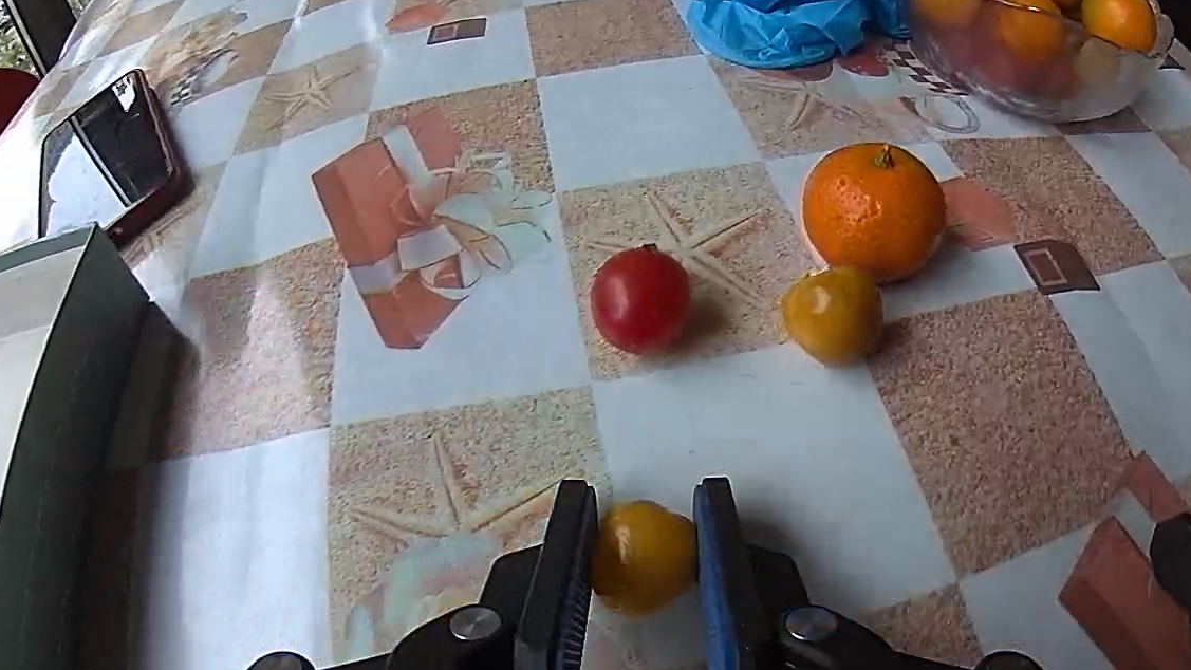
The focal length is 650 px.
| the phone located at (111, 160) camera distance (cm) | 20.9 |
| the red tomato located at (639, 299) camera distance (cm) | 13.9 |
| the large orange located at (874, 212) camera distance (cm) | 14.3 |
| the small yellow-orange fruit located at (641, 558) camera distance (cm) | 10.4 |
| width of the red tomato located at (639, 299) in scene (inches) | 0.9 |
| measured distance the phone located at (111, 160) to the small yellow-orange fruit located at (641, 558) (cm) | 28.2 |
